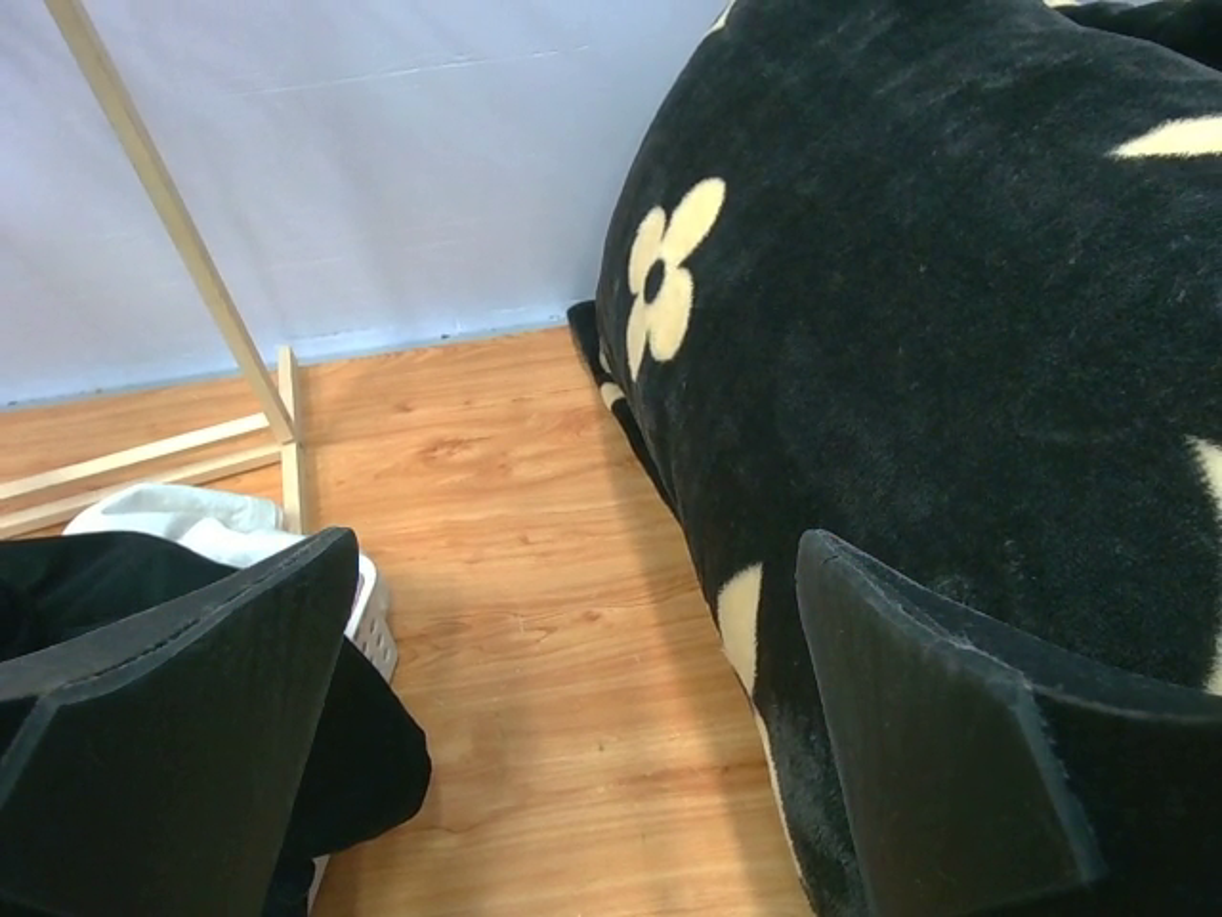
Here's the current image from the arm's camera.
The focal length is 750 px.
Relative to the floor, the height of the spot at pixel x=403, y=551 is 0.0 cm.
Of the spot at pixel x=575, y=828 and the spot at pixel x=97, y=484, the spot at pixel x=97, y=484 is higher.
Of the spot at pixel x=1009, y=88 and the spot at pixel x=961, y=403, the spot at pixel x=1009, y=88 is higher.
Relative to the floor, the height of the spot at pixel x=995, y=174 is 30.2 cm.
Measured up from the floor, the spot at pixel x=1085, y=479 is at 27.4 cm.
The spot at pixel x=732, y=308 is 23.0 cm above the floor.
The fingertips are 29.7 cm off the floor.
